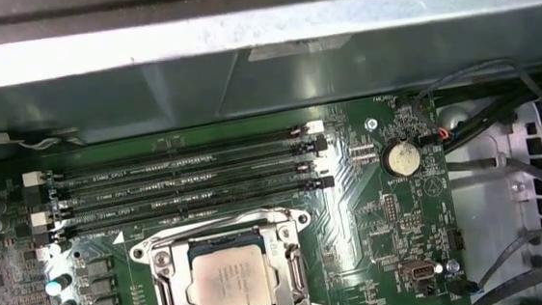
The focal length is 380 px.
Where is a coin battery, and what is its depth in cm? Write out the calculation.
Pixel: (400, 157)
Opposite edges: (380, 157), (420, 157)
Apparent span = 420 - 380 = 40 px
Actual span ≈ 2.4 cm
Depth = focal length · actual span / apparent span = 380 · 2.4 / 40 = 22.8 cm
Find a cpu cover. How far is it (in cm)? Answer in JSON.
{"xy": [298, 273], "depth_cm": 21.5}
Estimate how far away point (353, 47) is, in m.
0.123
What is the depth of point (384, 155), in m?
0.227
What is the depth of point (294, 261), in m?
0.215
